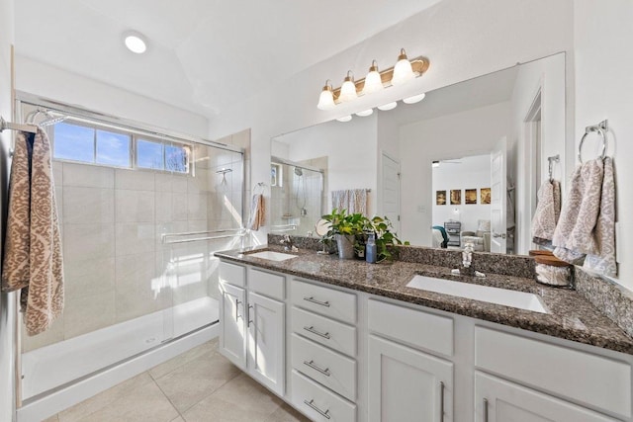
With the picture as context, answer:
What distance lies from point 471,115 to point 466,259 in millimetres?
807

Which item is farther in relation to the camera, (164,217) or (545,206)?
(164,217)

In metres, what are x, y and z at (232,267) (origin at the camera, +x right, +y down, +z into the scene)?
(-0.60, 0.40, 1.73)

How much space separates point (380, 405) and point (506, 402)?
1.62 ft

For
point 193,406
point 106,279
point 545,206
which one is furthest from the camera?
point 106,279

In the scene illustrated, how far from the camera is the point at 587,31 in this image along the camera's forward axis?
992 millimetres

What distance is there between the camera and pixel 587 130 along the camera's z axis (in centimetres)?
92

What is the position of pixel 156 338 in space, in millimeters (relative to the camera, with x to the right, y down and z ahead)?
(-1414, 1129, 2148)

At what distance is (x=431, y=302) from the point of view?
910mm

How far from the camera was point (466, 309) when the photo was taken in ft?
2.76

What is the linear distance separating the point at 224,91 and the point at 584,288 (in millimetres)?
3082

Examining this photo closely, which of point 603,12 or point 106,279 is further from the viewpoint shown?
point 106,279

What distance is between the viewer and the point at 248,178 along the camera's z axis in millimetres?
2607

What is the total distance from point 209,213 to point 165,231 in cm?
47

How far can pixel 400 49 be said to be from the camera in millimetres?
1613

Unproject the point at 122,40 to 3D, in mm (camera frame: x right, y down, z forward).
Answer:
(-1687, -1486, 2107)

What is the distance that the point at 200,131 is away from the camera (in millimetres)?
3047

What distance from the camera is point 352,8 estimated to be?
166cm

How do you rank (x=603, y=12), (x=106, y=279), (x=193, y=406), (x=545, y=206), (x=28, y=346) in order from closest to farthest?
1. (x=603, y=12)
2. (x=545, y=206)
3. (x=193, y=406)
4. (x=28, y=346)
5. (x=106, y=279)

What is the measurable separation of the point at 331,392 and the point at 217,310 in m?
1.75

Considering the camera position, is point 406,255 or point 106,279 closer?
point 406,255

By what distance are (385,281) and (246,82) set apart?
2311mm

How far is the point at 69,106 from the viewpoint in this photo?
5.41 ft
